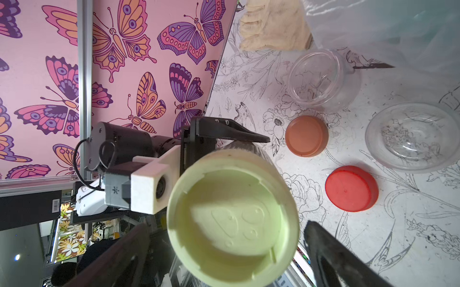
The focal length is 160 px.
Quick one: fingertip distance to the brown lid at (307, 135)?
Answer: 29.6 centimeters.
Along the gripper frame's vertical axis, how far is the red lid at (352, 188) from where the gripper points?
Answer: 9.5 centimeters down.
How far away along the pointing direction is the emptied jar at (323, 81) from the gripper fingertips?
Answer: 19.0 centimeters.
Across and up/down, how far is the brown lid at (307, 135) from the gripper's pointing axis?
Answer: 16.5 centimeters right, then 5.0 centimeters down.
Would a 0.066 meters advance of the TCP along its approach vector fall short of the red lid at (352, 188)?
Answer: Yes.
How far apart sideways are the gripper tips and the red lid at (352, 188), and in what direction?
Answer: 20.5 centimeters right.
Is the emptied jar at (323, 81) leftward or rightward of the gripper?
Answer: Right.
